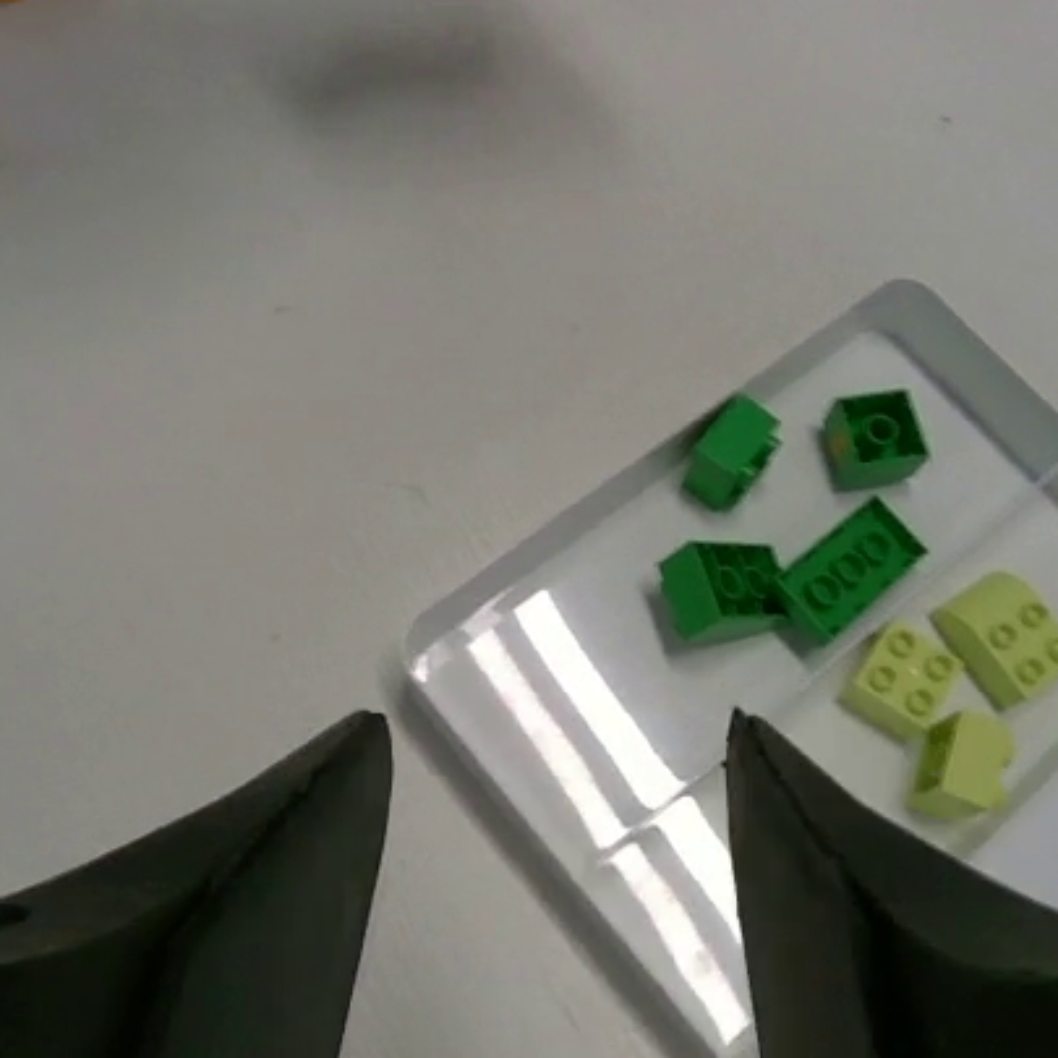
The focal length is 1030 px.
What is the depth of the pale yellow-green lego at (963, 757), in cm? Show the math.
Physical size: about 3.9 cm
Endpoints: (953, 818), (972, 710)
Apparent size = sqrt((972 - 953)^2 + (818 - 710)^2) = 110 px
Distance from the camera = focal length * physical size / apparent size = 1030 * 3.9 / 110 = 36.5 cm
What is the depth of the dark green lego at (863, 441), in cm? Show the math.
Physical size: about 3.8 cm
Endpoints: (827, 449), (919, 430)
Apparent size = sqrt((919 - 827)^2 + (449 - 430)^2) = 94 px
Distance from the camera = focal length * physical size / apparent size = 1030 * 3.8 / 94 = 41.6 cm
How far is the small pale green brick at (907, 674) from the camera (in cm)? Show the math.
Physical size: about 3.7 cm
Endpoints: (875, 724), (929, 641)
Apparent size = sqrt((929 - 875)^2 + (724 - 641)^2) = 99 px
Distance from the camera = focal length * physical size / apparent size = 1030 * 3.7 / 99 = 38.5 cm
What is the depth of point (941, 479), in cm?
42.8
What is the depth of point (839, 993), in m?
0.08
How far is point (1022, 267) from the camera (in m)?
0.47
